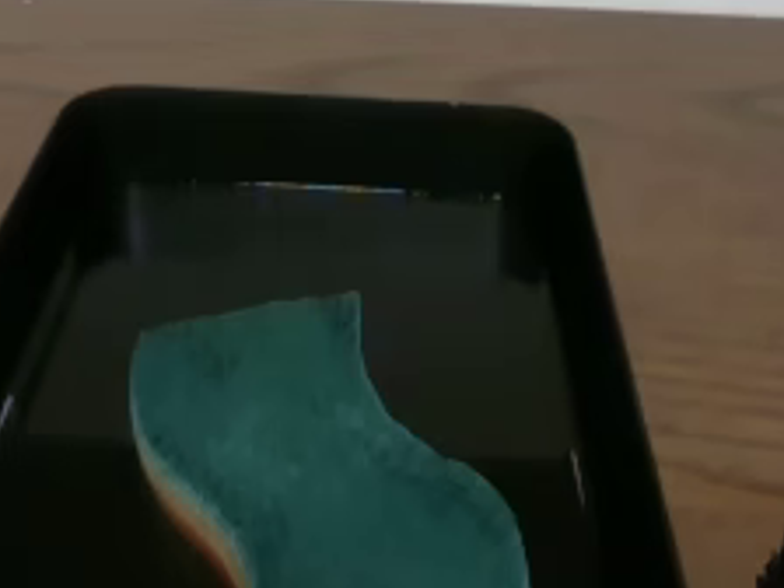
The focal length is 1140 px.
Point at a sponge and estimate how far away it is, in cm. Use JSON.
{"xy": [358, 530], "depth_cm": 26.8}
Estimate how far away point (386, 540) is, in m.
0.266
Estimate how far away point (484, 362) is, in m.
0.362
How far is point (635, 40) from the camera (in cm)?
57.2
